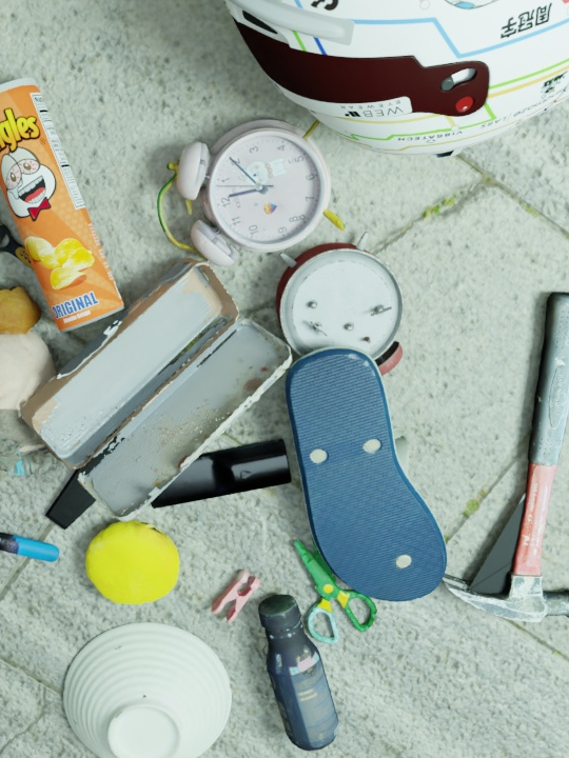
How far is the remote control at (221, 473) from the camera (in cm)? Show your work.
Opposite edges: (152, 501), (291, 475)
Real size across the line of sight ≈ 13.8 cm
Size in the image = √((291 - 152)² + (501 - 475)²) = 141 px
Focal length ≈ 970 px
Depth = focal length × real size / size in the image = 970 × 13.8 / 141 = 94.9 cm
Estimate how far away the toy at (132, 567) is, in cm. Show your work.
Opposite edges: (85, 562), (180, 562)
Real size across the line of sight ≈ 9.4 cm
Size in the image = 180 - 85 = 95 px
Depth = focal length × real size / size in the image = 970 × 9.4 / 95 = 96.0 cm
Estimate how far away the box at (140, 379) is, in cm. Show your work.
Opposite edges: (48, 518), (252, 321)
Real size across the line of sight ≈ 24.8 cm
Size in the image = √((252 - 48)² + (518 - 321)²) = 284 px
Depth = focal length × real size / size in the image = 970 × 24.8 / 284 = 84.7 cm
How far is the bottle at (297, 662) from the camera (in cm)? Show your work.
Opposite edges: (272, 594), (319, 749)
Real size across the line of sight ≈ 16.3 cm
Size in the image = √((319 - 272)² + (749 - 594)²) = 162 px
Depth = focal length × real size / size in the image = 970 × 16.3 / 162 = 97.6 cm
